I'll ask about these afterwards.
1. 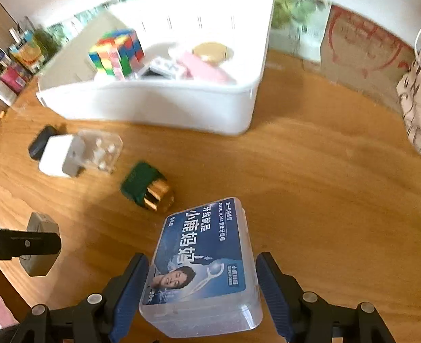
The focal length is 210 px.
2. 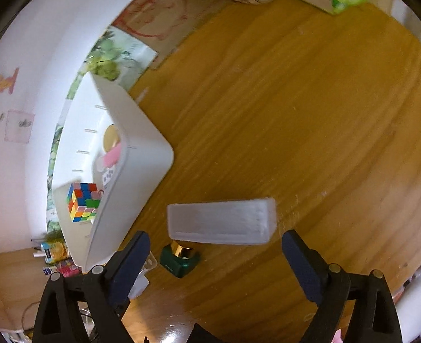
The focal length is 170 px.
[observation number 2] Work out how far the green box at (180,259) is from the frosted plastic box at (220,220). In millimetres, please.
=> about 86 mm
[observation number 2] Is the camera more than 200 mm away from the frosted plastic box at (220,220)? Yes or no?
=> no
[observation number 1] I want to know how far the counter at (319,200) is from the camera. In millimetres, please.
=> about 195 mm
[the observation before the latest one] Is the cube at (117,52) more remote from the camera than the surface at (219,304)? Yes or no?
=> yes
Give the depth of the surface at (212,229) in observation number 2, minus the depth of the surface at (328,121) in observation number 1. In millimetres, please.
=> -103 mm
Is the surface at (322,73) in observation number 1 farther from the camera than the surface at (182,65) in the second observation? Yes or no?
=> yes
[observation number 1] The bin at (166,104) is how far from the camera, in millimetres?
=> about 199 mm
